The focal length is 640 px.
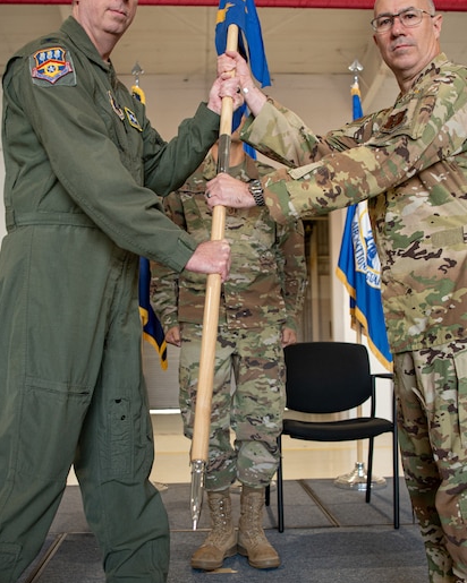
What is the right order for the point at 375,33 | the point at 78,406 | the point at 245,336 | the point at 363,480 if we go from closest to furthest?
the point at 78,406 → the point at 375,33 → the point at 245,336 → the point at 363,480

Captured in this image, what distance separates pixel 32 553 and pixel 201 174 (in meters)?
1.65

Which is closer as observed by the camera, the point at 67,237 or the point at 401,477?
the point at 67,237

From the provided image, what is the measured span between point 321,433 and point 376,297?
165 cm

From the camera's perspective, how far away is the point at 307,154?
1.92 metres

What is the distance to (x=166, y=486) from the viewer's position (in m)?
3.96

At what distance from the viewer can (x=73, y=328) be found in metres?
1.51

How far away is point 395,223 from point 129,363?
772 millimetres

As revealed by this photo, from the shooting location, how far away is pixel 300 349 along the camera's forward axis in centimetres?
362

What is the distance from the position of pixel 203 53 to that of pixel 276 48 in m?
0.83

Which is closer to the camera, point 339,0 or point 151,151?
point 151,151

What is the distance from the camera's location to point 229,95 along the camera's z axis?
73.3 inches

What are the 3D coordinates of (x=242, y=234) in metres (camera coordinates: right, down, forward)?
(0.03, -0.22, 2.56)

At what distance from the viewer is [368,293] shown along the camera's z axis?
4406mm

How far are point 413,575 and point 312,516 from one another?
94 cm

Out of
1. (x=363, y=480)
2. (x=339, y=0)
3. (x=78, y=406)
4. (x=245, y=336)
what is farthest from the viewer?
(x=363, y=480)

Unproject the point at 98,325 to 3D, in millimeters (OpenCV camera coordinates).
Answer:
(-329, 83, 1560)

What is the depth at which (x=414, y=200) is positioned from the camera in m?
1.60

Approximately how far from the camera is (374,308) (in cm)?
444

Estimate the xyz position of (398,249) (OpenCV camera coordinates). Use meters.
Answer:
(0.42, -0.11, 1.62)

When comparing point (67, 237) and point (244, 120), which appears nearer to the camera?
point (67, 237)

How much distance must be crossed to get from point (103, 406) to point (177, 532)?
4.75ft

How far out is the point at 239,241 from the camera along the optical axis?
2.56m
